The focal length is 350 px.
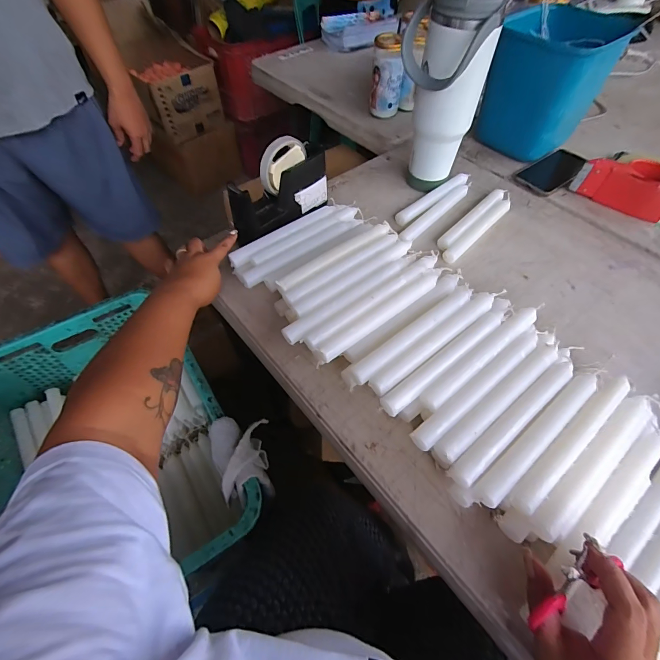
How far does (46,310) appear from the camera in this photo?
1430 mm

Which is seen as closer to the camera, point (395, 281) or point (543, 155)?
point (395, 281)

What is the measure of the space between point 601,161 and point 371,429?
637 millimetres

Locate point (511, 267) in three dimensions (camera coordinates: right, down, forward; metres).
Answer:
(0.285, -0.098, 0.545)

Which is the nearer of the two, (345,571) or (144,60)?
(345,571)

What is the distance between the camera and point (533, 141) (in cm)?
68.1

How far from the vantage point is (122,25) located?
154.2cm

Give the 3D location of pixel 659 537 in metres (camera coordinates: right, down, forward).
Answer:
(0.308, 0.194, 0.326)

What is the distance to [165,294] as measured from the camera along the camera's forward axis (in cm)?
39.8

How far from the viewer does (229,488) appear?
0.511m

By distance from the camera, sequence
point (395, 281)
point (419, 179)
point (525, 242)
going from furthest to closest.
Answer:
1. point (419, 179)
2. point (525, 242)
3. point (395, 281)

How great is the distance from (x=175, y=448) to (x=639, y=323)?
0.827 metres

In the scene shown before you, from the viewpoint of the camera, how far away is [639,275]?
21.44 inches

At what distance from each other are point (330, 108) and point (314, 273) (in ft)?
2.072

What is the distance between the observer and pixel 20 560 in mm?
177

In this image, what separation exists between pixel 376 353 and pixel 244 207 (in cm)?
29.9

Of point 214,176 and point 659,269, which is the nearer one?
point 659,269

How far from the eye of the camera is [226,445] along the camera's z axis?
533 mm

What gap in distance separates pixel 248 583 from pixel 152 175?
171.4 centimetres

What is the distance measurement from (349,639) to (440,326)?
30.1 centimetres

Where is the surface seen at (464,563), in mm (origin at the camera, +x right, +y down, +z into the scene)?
(128, 221, 330)

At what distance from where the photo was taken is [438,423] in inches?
13.67

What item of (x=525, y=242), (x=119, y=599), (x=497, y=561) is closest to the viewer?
(x=119, y=599)
